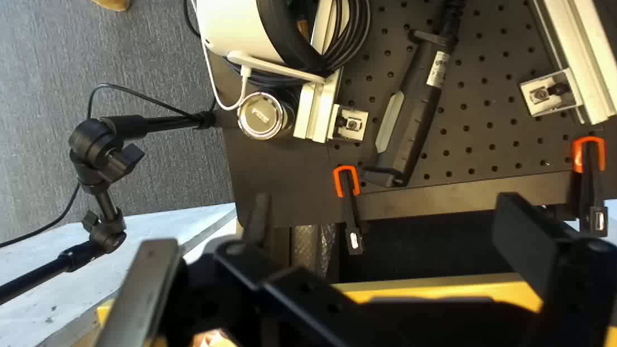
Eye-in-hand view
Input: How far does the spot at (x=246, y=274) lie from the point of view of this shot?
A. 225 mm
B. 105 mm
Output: B. 105 mm
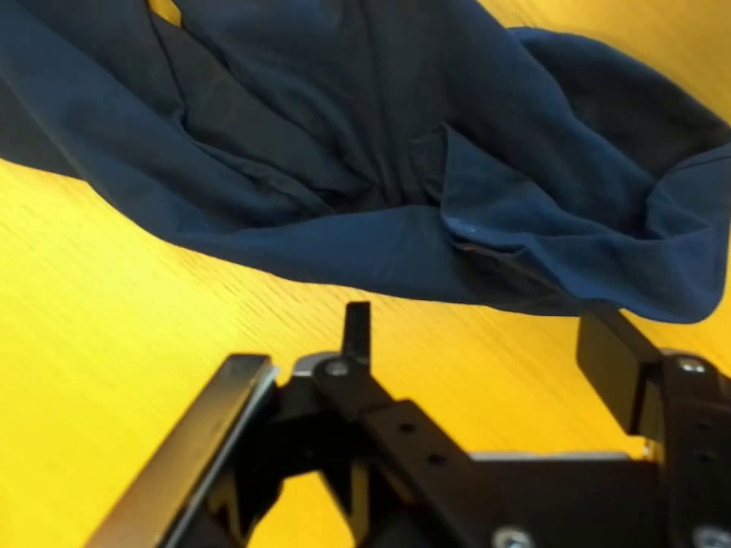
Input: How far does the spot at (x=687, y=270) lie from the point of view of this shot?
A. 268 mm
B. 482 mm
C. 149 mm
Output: A. 268 mm
